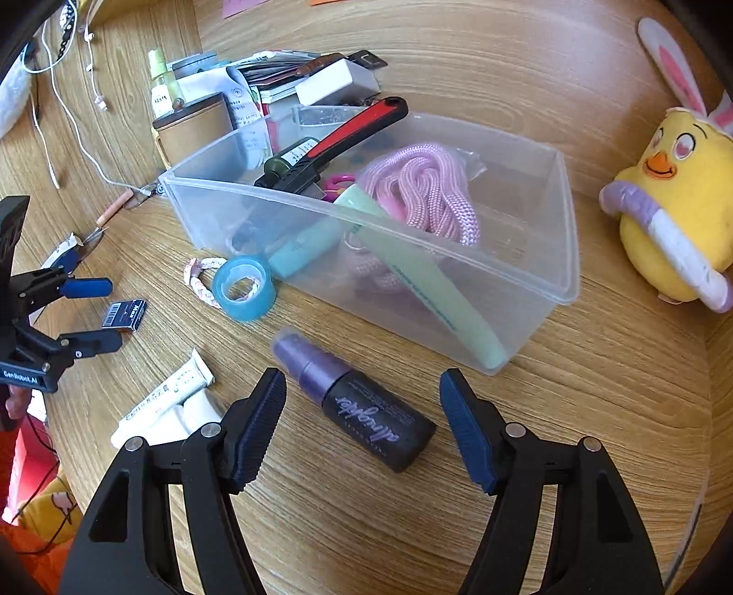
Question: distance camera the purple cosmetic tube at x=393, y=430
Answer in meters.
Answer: 0.097 m.

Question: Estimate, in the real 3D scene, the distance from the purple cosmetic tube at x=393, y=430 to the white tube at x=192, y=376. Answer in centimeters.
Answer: They're about 11.2 cm apart.

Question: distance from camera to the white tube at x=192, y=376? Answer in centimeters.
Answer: Maybe 13.3 cm.

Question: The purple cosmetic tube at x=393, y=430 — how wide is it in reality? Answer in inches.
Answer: Something like 0.9 in.

